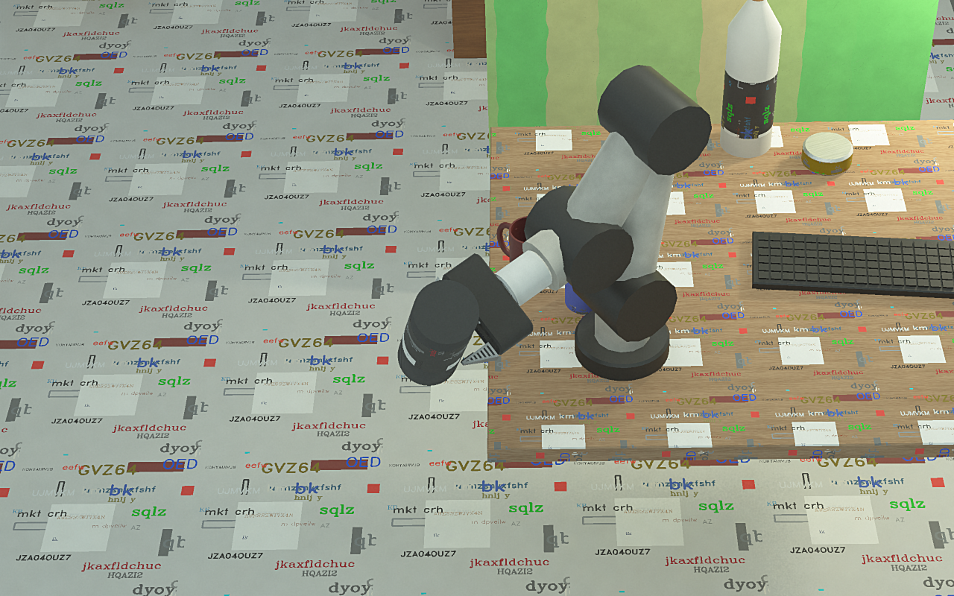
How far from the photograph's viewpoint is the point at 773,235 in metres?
3.001

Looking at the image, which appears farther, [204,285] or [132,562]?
[204,285]

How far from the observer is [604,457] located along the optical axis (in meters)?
2.692

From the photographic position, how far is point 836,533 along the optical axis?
3.394 metres

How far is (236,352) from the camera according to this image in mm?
3806

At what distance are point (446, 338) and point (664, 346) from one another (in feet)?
1.567

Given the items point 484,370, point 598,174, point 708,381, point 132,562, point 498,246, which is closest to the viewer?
point 598,174

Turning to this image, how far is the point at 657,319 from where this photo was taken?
2737 millimetres

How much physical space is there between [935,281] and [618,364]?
543 millimetres

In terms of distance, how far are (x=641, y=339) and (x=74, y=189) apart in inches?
75.35

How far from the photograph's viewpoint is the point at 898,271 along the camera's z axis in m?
2.925

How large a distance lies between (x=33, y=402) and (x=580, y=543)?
1145mm

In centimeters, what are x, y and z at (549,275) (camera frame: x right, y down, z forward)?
(10.2, -3.2, 261.7)

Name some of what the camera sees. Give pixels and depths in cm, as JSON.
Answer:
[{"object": "bottle", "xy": [437, 331], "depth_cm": 243.2}, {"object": "keyboard", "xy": [853, 264], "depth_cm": 294.0}]

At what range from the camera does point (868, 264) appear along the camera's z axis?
2940 millimetres

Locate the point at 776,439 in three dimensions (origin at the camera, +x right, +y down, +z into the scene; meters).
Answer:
(0.433, 0.204, 2.681)

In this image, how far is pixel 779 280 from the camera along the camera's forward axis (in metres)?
2.921

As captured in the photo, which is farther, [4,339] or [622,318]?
[4,339]
